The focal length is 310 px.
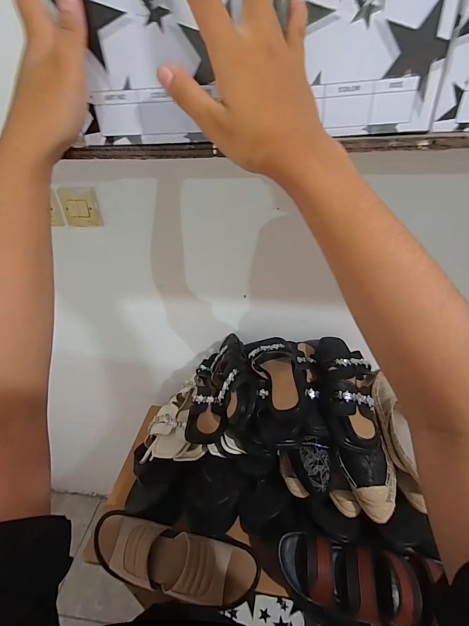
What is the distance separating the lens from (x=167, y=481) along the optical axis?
719mm

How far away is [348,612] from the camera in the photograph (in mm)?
496

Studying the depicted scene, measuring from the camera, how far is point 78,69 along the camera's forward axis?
222 millimetres

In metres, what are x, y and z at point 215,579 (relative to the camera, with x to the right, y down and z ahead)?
(-0.034, 0.487, 0.563)

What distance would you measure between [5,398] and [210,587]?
561mm

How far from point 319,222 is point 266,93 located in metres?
0.086

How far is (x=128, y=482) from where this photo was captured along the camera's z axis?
2.506ft

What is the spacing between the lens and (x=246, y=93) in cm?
19.3

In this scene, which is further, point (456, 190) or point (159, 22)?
point (456, 190)

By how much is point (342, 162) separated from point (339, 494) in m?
0.608

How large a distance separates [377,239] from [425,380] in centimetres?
9.6

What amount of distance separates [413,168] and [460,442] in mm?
1107

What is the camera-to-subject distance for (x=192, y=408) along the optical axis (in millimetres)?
690

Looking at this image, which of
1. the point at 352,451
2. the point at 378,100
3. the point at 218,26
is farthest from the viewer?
the point at 352,451

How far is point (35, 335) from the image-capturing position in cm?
24.5

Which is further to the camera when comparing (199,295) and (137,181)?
(199,295)

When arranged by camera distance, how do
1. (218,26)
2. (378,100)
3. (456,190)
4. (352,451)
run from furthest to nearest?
(456,190), (352,451), (378,100), (218,26)

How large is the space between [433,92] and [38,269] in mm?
344

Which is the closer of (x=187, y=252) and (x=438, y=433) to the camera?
(x=438, y=433)

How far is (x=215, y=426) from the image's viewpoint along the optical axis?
64.4 cm

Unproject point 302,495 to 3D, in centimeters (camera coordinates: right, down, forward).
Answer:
(13.3, 35.6, 59.8)

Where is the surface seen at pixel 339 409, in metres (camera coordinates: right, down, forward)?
(0.200, 0.183, 0.585)

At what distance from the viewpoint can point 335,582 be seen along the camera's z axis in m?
0.531
